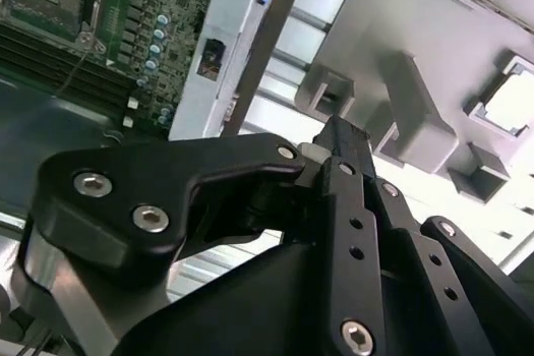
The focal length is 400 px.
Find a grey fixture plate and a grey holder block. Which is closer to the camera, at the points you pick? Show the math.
Grey fixture plate: at (396, 10), depth ≈ 32.9 cm
Grey holder block: at (480, 187), depth ≈ 39.0 cm
Compare the depths: 32.9 < 39.0
Closer to the camera: grey fixture plate
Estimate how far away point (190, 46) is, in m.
0.338
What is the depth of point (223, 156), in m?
0.097
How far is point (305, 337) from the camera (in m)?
0.067
